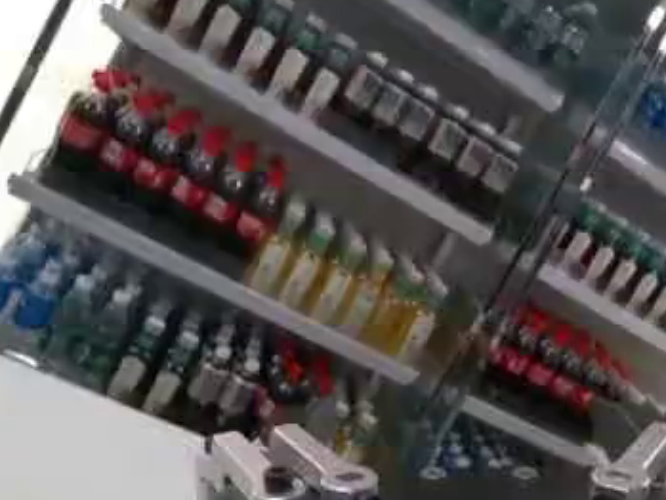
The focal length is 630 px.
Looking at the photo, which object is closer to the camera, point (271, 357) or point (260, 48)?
point (260, 48)

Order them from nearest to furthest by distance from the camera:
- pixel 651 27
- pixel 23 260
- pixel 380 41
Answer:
pixel 651 27 < pixel 23 260 < pixel 380 41

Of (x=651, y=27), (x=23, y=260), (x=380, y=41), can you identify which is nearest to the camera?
(x=651, y=27)

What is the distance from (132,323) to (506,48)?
101.0 centimetres

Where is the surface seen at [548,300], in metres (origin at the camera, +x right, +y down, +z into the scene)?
(0.619, 0.145, 1.736)

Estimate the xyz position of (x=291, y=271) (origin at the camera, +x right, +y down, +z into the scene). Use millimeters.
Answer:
(-83, 46, 1356)

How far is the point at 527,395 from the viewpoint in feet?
4.919

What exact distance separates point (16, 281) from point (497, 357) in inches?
39.84

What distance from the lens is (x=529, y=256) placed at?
49.43 inches

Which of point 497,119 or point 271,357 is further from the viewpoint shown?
point 497,119

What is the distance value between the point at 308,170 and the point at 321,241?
0.347 m

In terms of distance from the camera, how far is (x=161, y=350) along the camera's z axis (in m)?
1.373

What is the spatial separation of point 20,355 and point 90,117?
0.479 metres

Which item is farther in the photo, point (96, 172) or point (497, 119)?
point (497, 119)

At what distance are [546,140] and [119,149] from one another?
89.7 cm

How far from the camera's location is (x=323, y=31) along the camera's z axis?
1.325 meters

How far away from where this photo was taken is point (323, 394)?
1386 mm

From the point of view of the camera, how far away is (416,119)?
1.365 m

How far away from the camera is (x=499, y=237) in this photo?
137.4 centimetres

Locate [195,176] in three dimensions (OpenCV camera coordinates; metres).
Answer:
(-0.266, -0.146, 1.309)

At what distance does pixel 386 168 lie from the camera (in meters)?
1.347

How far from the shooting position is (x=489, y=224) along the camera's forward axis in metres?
1.429

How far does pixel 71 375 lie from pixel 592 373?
116.7 cm
